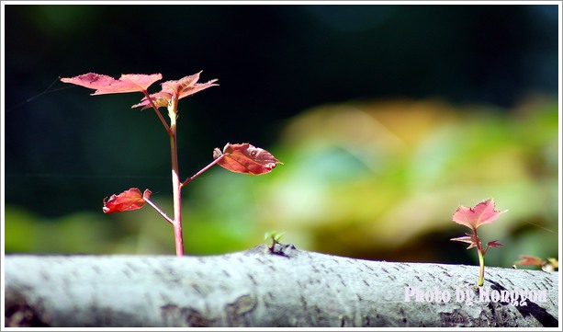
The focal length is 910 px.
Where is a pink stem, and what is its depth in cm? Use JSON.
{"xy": [157, 111], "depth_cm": 35.7}
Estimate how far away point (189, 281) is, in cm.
32.2
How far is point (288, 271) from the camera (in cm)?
34.0
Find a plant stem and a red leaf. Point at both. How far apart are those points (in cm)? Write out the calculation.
Plant stem: pixel (175, 177), depth ~ 35.3 cm
Red leaf: pixel (113, 83), depth ~ 36.3 cm
Difference in the image plane ~ 4.6 cm
Depth difference = 36.3 - 35.3 = 1.0 cm
Straight-line distance = sqrt(difference in the image plane**2 + depth difference**2) = sqrt(4.6**2 + 1.0**2) = 4.7 cm
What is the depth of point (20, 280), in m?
0.31
